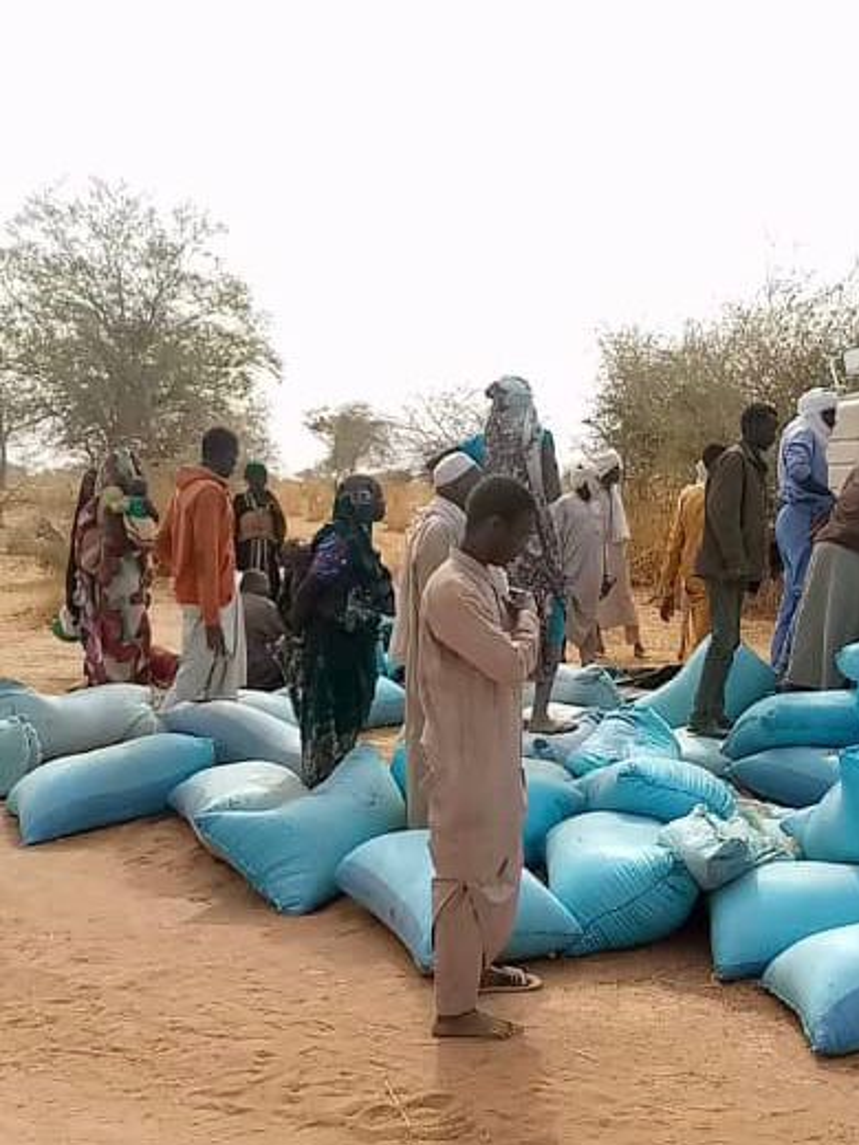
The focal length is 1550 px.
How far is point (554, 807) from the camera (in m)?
5.285
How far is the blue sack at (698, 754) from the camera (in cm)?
644.5
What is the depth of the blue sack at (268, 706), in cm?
729.9
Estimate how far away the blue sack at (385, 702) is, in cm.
791.8
